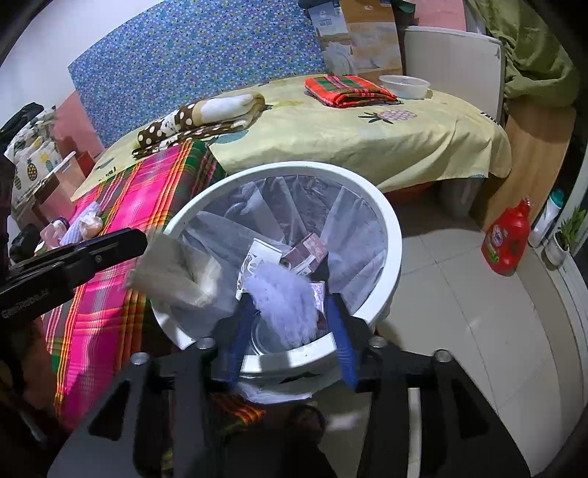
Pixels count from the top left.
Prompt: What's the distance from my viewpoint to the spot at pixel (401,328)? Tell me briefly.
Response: 0.581 m, roughly.

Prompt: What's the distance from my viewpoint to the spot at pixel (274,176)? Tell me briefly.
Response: 0.285 m, roughly.

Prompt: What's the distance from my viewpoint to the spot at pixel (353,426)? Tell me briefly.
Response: 0.430 m, roughly.

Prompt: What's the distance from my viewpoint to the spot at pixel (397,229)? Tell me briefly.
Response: 0.174 m, roughly.

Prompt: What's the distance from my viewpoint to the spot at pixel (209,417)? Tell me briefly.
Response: 0.045 m, roughly.

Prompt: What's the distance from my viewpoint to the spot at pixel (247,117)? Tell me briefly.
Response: 0.637 m, roughly.

